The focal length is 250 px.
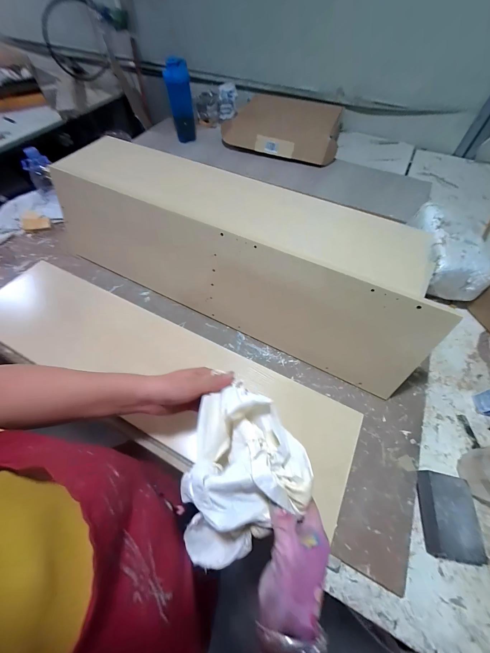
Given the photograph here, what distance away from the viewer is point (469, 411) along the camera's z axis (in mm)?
479

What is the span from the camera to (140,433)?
1.407 feet

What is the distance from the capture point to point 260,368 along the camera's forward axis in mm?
489

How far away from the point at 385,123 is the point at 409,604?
1.424 metres

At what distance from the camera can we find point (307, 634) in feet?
0.697

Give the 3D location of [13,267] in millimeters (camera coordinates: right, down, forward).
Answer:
(-600, -154, 654)

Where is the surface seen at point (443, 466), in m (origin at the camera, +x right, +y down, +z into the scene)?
(0.334, 0.236, 0.425)

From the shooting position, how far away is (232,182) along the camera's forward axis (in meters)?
0.590

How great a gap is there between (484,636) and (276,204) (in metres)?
0.759

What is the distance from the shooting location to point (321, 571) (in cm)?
23.6

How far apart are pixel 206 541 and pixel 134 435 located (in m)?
0.202

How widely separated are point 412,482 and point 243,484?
31.5 centimetres

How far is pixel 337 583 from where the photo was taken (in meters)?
0.344

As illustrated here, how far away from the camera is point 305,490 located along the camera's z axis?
0.252 m

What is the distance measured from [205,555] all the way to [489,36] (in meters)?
1.468

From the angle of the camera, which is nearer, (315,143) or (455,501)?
(455,501)

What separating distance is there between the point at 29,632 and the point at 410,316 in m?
0.461

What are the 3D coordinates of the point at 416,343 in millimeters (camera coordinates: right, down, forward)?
(258, 26, 381)

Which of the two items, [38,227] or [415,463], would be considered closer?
[415,463]

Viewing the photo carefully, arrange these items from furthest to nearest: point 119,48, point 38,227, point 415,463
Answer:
point 119,48 > point 38,227 > point 415,463

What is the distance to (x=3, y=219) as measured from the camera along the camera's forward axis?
2.452 feet

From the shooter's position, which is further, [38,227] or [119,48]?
[119,48]

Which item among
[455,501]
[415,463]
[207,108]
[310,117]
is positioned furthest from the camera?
[207,108]
